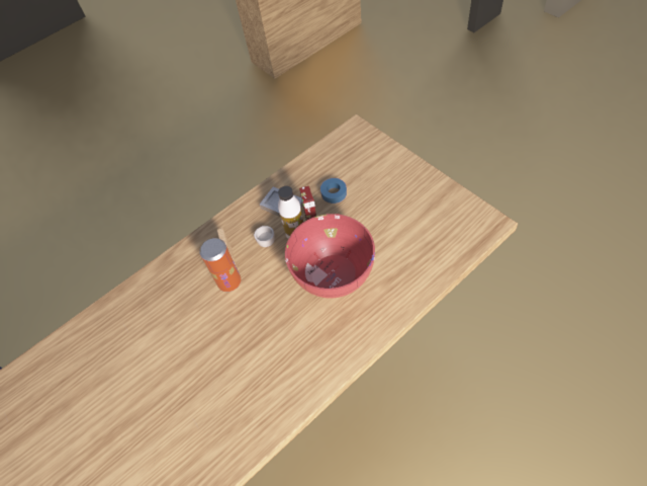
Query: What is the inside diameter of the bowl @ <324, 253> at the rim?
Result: 0.170 m
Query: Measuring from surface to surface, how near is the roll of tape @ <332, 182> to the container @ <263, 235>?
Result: 0.145 m
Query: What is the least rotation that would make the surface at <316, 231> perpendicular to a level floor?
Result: 16°
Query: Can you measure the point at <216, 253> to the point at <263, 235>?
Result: 0.189 m
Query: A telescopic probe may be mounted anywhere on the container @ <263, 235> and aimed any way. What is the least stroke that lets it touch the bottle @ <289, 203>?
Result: 0.023 m
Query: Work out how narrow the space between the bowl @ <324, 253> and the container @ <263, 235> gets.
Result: 0.084 m
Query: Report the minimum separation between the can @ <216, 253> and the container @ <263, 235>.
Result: 0.079 m
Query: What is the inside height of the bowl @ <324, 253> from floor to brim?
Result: 0.091 m
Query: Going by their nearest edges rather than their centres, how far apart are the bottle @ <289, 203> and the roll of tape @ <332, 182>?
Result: 0.084 m
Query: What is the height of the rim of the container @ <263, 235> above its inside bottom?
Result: 0.017 m
